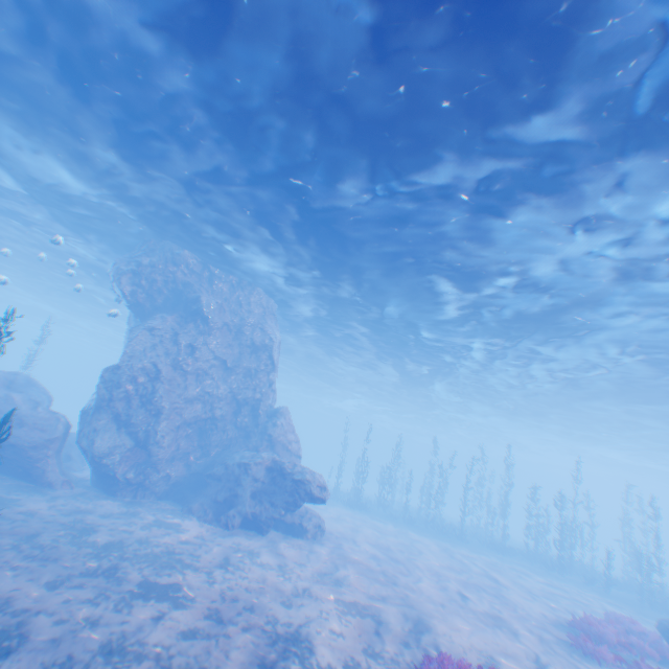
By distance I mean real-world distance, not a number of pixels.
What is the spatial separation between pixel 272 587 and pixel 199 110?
14480 mm

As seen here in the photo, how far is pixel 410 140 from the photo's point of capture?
9672 mm

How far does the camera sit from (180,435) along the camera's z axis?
16953 millimetres

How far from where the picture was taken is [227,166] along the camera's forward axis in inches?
489

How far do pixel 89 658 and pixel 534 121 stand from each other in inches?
562

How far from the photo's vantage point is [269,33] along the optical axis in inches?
315

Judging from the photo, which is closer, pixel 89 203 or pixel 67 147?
pixel 67 147

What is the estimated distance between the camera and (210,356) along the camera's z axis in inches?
723

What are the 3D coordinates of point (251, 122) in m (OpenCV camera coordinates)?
(-2.59, -6.59, 10.41)

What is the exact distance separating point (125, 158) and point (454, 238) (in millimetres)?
13412

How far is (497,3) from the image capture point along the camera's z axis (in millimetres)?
6551

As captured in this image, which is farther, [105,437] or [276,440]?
[276,440]

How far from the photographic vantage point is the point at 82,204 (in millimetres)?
17500

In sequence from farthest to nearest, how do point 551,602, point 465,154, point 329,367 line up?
point 329,367
point 551,602
point 465,154

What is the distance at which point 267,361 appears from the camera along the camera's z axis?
65.9 feet

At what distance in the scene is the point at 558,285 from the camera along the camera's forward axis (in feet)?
46.6

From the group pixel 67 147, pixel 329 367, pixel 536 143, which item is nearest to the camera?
pixel 536 143

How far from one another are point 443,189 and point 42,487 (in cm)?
1859

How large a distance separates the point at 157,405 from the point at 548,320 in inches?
771

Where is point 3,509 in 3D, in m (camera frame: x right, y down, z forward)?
(-10.10, 5.34, 10.21)

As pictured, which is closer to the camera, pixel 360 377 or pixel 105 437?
pixel 105 437

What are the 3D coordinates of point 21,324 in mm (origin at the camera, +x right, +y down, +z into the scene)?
(-61889, -1963, 66125)

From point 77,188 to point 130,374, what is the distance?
31.0 ft
